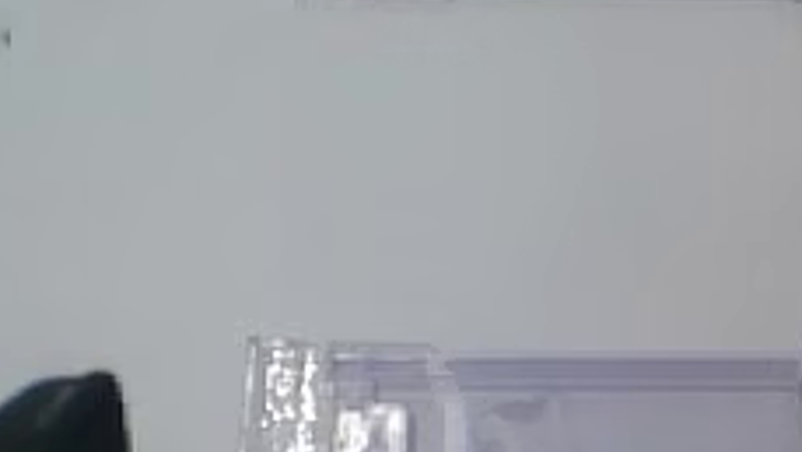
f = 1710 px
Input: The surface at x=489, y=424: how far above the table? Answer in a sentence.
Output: Relative to the table, the height of the surface at x=489, y=424 is 0.0 cm.
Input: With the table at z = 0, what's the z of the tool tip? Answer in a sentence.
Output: The fingertips are 20.0 cm off the table.
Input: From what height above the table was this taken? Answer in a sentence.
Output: The lens's height over the table is 31.5 cm.
